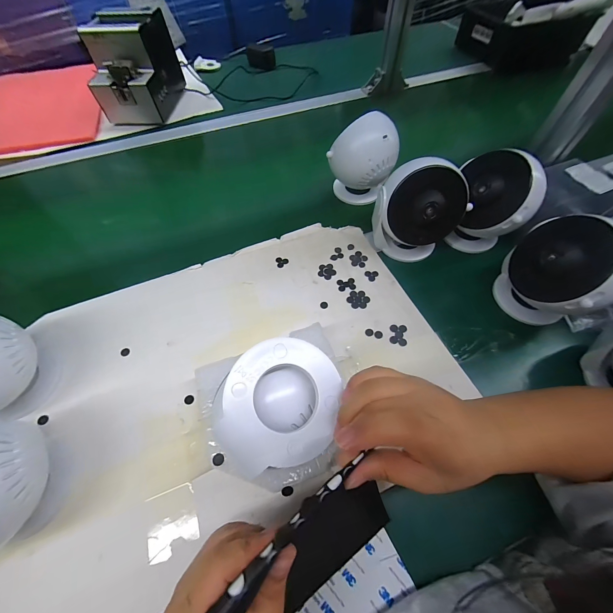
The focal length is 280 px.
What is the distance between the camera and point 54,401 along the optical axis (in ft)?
1.040

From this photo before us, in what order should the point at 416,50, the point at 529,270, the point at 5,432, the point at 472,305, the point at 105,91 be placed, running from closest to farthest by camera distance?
the point at 5,432 < the point at 529,270 < the point at 472,305 < the point at 105,91 < the point at 416,50

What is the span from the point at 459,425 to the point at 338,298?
23.4 centimetres

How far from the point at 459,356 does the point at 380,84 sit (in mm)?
683

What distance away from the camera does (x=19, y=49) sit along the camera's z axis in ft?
2.406

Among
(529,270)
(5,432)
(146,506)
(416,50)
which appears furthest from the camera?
(416,50)

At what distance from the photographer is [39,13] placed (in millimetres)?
706

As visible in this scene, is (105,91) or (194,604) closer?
(194,604)

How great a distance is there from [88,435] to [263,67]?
952mm

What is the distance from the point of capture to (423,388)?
0.601 ft

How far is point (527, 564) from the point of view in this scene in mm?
211

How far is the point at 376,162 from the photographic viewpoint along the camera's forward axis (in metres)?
0.407

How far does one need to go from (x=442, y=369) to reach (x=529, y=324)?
137mm

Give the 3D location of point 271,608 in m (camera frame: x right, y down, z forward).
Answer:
(-0.019, 0.169, 0.155)

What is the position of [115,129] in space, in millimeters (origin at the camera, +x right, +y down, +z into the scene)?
(-424, -391, 616)

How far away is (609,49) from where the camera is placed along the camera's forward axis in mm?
321

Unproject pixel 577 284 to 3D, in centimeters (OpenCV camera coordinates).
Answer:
(27.9, -2.2, 28.6)

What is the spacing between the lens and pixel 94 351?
34.4cm

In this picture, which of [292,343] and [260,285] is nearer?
[292,343]

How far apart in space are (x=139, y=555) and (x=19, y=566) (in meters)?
0.101

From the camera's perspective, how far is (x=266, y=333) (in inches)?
13.80

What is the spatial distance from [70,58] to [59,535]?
113.5 cm

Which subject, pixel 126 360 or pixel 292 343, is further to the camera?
pixel 126 360
